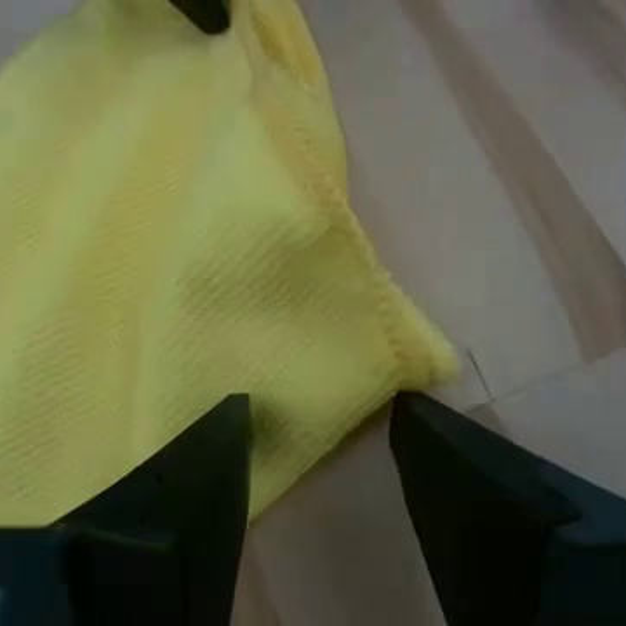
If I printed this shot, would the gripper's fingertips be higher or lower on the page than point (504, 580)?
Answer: higher
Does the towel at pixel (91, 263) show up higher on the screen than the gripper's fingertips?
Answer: yes
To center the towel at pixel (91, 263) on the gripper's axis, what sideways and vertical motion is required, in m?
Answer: left 0.051 metres, up 0.023 metres
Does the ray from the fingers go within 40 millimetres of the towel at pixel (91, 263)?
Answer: no
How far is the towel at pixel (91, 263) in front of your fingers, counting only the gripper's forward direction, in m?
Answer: approx. 0.030 metres
